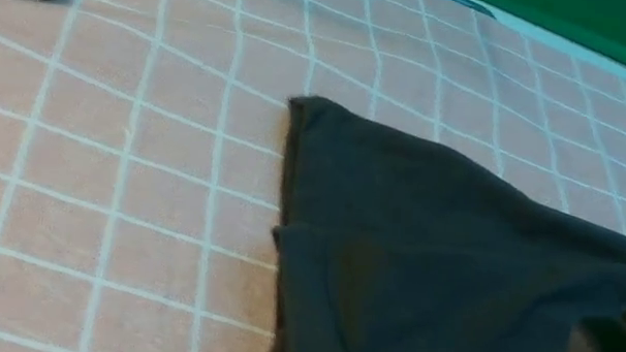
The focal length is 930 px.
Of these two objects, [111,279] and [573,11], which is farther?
[573,11]

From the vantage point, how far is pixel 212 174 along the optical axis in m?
0.49

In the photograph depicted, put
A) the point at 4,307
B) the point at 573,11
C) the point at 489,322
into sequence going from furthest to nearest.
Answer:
1. the point at 573,11
2. the point at 489,322
3. the point at 4,307

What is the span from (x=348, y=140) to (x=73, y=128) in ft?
0.53

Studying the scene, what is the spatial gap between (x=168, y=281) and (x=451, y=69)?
1.002 ft

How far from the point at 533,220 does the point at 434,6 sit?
0.712 feet

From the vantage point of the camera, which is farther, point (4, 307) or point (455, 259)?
point (455, 259)

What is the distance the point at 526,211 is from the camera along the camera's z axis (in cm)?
56.3

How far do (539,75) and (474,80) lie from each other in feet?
0.23

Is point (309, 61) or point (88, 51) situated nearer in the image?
point (88, 51)

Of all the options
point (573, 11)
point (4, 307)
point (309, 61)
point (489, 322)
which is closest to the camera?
point (4, 307)

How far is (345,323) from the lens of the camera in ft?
1.43

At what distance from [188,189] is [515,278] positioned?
0.18 metres

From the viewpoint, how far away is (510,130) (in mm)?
641

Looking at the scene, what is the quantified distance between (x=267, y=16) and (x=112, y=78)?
0.14 meters

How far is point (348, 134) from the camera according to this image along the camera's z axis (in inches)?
21.70

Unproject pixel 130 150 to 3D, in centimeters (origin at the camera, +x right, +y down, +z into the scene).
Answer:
(-9.4, -1.3, 47.8)

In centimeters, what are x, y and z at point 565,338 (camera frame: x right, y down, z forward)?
(13.2, 8.5, 49.4)

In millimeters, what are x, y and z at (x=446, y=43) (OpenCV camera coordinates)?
(98, -97, 681)

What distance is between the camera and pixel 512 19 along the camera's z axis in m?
0.75

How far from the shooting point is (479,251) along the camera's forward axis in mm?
513

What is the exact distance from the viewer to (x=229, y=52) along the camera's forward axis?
1.850 feet

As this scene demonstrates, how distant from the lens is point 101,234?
435 mm
